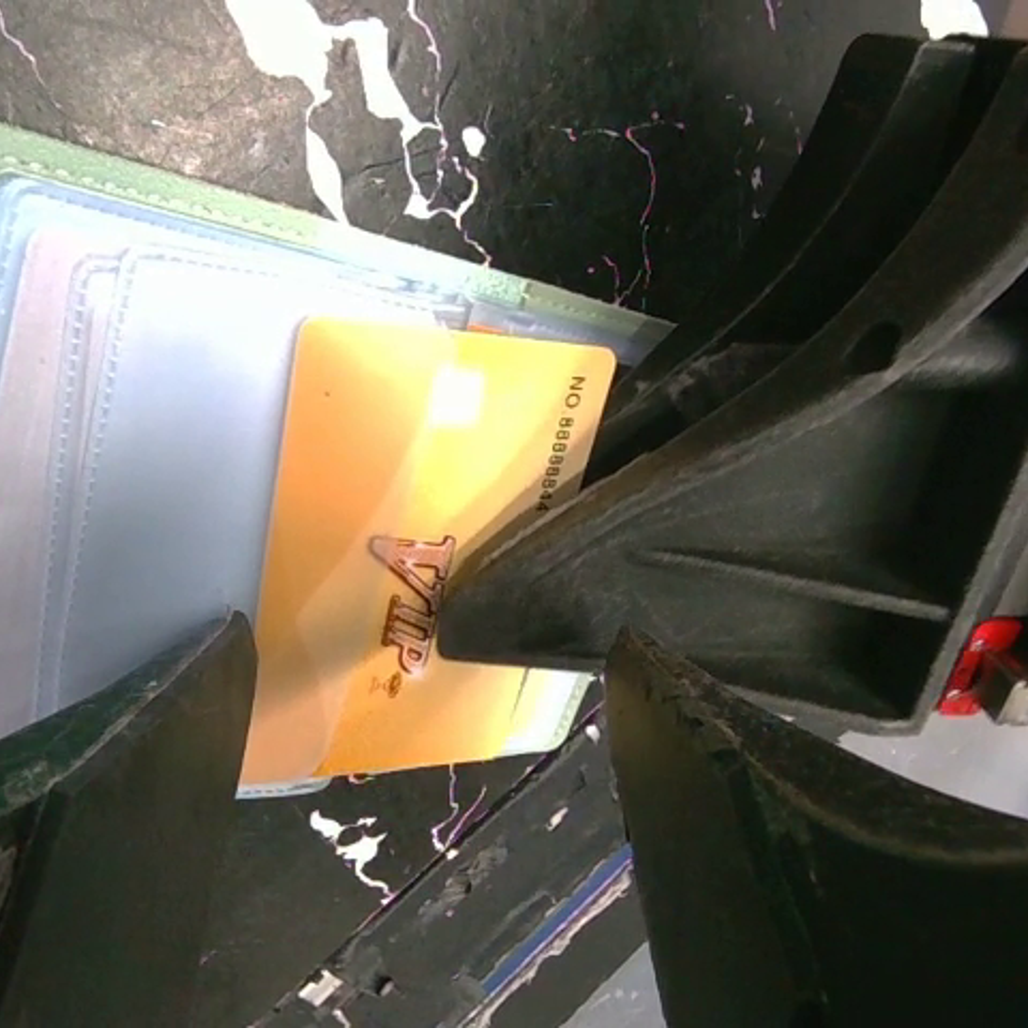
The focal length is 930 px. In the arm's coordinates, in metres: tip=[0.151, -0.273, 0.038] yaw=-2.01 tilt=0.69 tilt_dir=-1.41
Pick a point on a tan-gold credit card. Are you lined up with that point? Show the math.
Tan-gold credit card: at (440, 418)
Going straight down, the gripper lands at: (379, 598)
Offset right in the picture ~ 0.012 m
Offset up in the picture ~ 0.030 m
Picture right, in the arm's axes = (cos(yaw), sin(yaw)) = (cos(-2.01), sin(-2.01)) = (-0.425, -0.905)
Picture up, in the arm's axes = (-sin(yaw), cos(yaw)) = (0.905, -0.425)
Move = offset right * picture right + offset up * picture up = 0.012 * (-0.425, -0.905) + 0.030 * (0.905, -0.425) = (0.022, -0.024) m
Target = tip + move = (0.151, -0.273) + (0.022, -0.024) = (0.173, -0.297) m
Distance to move = sqrt(0.022**2 + (-0.024)**2) = 0.033 m
Lined up (within 0.02 m)? 0.033 >= 0.02, so no
